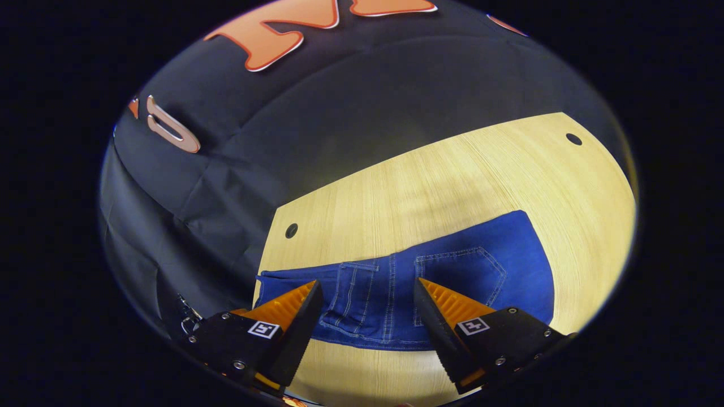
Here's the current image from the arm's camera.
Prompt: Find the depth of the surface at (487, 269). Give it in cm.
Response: 17.9 cm

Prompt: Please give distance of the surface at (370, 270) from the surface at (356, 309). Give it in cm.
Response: 7.5 cm

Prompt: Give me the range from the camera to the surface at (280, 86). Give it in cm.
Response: 24.1 cm

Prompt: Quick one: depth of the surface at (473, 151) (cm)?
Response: 35.9 cm

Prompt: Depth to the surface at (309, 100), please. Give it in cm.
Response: 28.9 cm

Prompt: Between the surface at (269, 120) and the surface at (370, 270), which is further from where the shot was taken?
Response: the surface at (269, 120)

